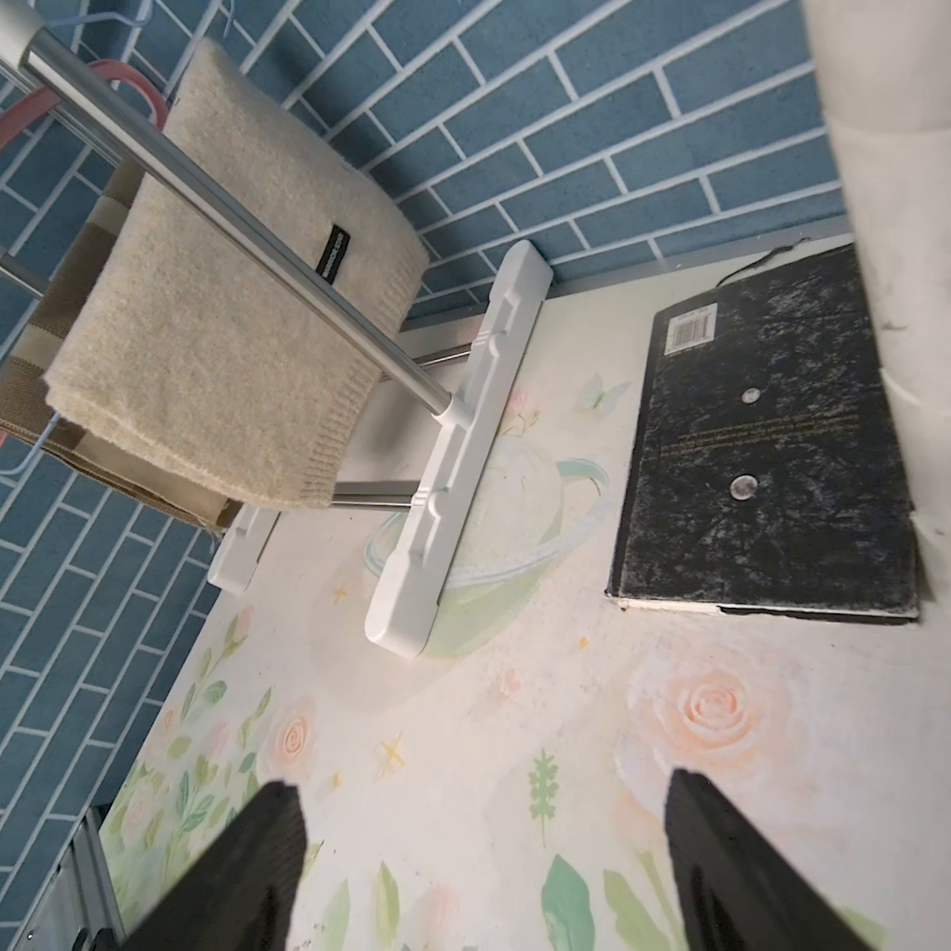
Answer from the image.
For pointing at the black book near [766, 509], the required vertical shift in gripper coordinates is down.
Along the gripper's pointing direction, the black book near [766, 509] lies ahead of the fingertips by 19.4 cm.
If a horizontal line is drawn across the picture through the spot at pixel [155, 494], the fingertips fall below it.
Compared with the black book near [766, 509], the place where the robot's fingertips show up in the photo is lower.
